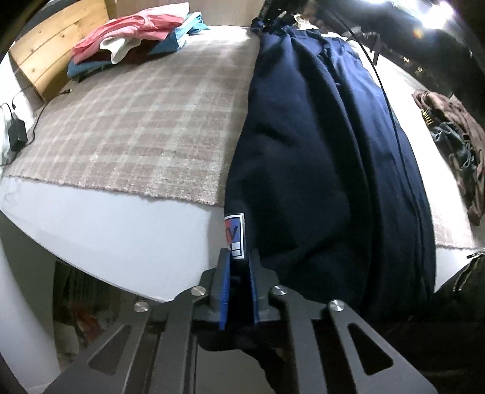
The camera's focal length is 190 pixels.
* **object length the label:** 0.030 meters.
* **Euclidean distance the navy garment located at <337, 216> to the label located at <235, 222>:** 0.080 meters.
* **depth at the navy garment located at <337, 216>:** 0.131 meters.
